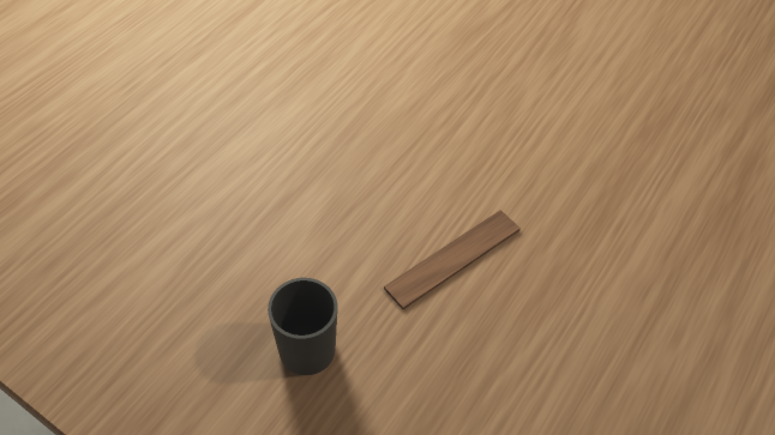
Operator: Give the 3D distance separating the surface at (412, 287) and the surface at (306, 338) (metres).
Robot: 0.12 meters
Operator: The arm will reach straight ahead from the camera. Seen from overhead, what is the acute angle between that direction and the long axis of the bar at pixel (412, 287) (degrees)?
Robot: 49°
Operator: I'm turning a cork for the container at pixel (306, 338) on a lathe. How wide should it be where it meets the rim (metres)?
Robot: 0.04 meters
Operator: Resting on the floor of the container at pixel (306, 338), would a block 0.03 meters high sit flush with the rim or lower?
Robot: Yes
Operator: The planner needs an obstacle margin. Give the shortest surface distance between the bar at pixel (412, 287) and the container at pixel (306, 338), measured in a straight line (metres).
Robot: 0.05 meters
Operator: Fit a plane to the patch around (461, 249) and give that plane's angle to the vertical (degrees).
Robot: 90°
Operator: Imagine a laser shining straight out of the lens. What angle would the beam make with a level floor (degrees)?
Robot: 53°
